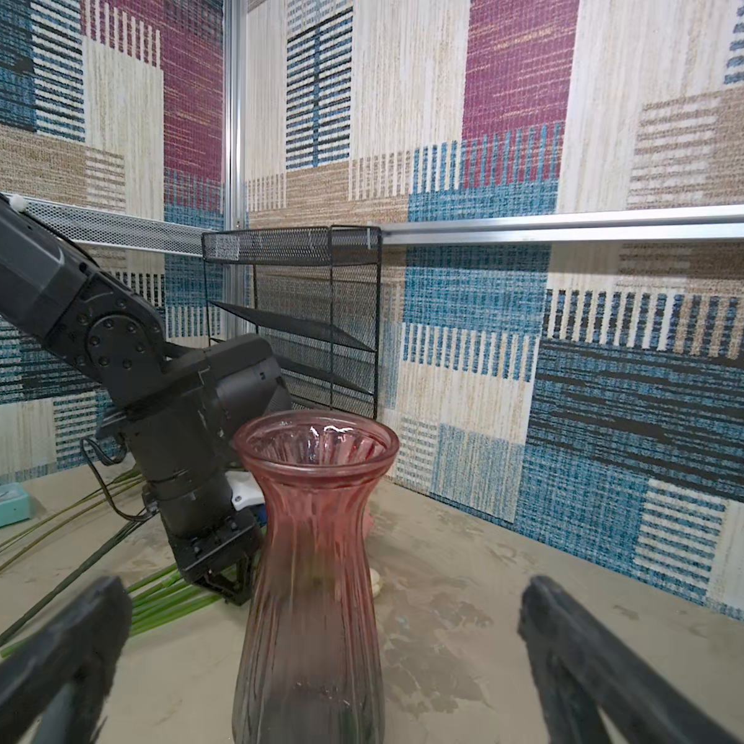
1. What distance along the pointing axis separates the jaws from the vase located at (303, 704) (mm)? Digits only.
76
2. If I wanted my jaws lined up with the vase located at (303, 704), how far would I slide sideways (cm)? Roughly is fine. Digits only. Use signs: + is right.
-1
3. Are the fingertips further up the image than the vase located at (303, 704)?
yes
